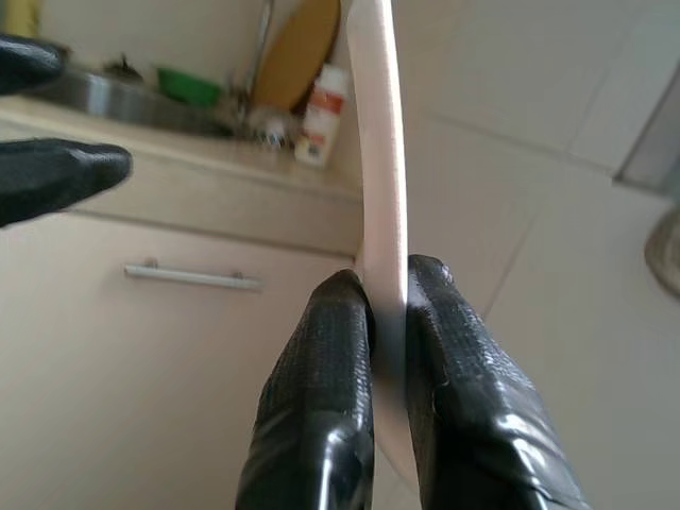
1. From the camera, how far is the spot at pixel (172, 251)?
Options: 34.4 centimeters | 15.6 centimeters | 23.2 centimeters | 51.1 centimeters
51.1 centimeters
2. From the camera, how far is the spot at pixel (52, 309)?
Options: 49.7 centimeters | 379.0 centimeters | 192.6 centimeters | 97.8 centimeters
49.7 centimeters
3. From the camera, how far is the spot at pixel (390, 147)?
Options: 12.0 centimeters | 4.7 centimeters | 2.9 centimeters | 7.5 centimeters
7.5 centimeters
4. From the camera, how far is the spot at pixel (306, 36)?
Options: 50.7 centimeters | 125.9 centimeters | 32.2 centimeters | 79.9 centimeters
79.9 centimeters
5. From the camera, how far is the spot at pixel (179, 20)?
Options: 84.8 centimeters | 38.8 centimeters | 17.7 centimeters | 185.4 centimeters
84.8 centimeters
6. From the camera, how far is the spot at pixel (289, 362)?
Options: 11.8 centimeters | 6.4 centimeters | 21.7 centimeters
6.4 centimeters
